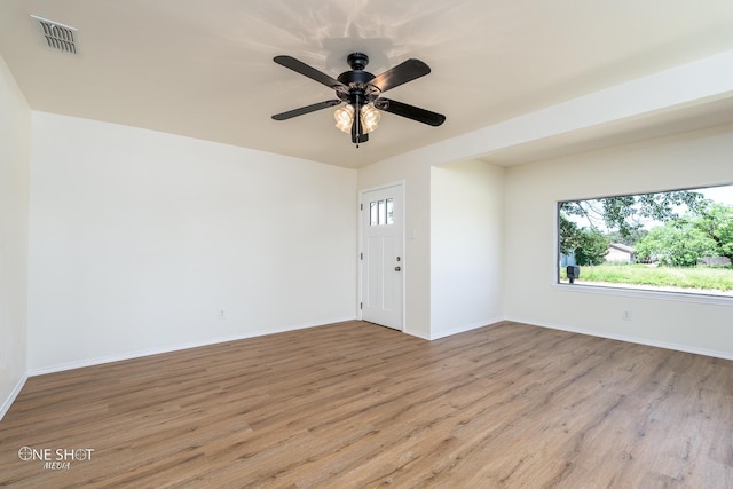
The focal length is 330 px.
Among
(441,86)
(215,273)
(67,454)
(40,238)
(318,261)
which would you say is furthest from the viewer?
(318,261)

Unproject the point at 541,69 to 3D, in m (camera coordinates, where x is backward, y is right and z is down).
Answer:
(-2.45, 1.31, -1.31)

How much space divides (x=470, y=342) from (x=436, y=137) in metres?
2.59

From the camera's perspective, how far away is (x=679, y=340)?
3.85 metres

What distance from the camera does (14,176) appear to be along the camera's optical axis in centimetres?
267

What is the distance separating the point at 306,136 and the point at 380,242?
1.99 meters

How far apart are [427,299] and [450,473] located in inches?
104

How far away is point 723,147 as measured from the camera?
3572 millimetres

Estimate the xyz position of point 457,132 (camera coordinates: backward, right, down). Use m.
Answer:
(-3.79, 1.05, -1.30)

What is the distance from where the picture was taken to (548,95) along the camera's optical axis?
113 inches

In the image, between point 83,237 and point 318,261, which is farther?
point 318,261

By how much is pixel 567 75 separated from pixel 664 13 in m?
0.68

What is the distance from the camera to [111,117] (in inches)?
132

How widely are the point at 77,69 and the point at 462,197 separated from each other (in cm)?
427

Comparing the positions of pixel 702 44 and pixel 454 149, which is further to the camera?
pixel 454 149

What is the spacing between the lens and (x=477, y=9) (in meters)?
1.84

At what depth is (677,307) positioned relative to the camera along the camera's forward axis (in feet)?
12.7

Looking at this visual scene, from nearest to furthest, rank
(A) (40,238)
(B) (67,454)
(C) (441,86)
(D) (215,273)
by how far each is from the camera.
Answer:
(B) (67,454) → (C) (441,86) → (A) (40,238) → (D) (215,273)

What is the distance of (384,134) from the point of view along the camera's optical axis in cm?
383

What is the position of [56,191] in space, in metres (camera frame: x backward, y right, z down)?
(-3.28, -3.10, -0.53)

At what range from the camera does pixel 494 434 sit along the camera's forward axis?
85.0 inches

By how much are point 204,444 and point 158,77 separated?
267 centimetres

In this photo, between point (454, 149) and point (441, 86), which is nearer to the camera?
point (441, 86)
